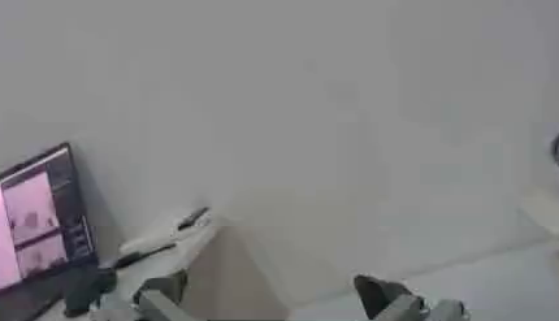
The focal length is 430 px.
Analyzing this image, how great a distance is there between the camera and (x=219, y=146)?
74.1cm

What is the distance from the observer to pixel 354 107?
2.216 ft

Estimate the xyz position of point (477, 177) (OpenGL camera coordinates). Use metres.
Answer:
(0.294, -0.026, -0.656)

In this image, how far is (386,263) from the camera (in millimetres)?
714

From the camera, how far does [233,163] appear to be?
0.74 m

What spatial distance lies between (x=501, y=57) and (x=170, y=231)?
0.57 m

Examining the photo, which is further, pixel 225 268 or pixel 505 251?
pixel 225 268

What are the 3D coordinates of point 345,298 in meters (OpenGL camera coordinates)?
(0.110, -0.235, -0.727)

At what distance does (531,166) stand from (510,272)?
0.15 m

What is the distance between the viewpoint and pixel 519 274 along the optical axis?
0.60m

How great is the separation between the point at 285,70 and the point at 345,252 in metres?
0.32

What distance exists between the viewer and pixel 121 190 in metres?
0.81

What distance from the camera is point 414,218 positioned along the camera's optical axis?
0.69 metres

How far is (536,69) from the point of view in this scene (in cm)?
60.9

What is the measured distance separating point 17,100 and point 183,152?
1.227 feet

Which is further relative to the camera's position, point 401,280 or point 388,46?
point 401,280

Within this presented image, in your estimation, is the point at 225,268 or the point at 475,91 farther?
the point at 225,268

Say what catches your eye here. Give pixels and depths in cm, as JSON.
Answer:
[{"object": "open laptop", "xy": [13, 247], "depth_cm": 83.7}]
